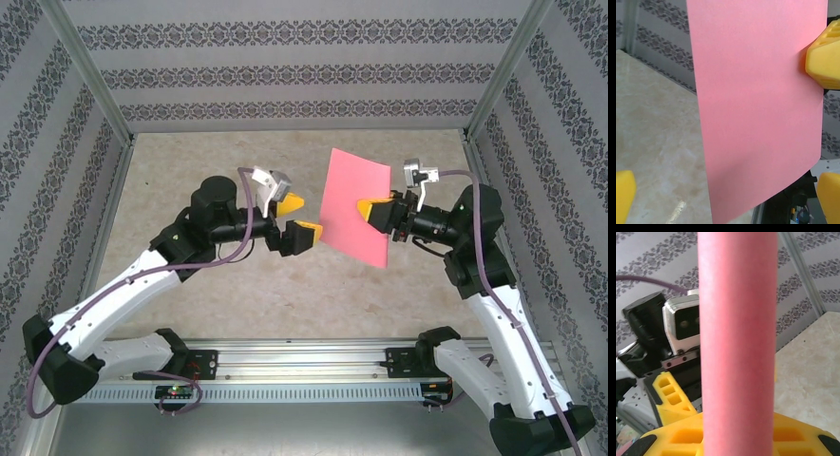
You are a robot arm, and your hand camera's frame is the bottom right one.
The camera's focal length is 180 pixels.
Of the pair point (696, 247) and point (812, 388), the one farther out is point (696, 247).
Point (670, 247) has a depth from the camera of 70.1 cm.
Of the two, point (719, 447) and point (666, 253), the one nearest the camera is point (719, 447).
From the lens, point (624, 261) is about 67.1 cm away.
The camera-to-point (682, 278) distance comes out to 73.2 cm.
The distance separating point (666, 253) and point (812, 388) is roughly 70.7 cm.
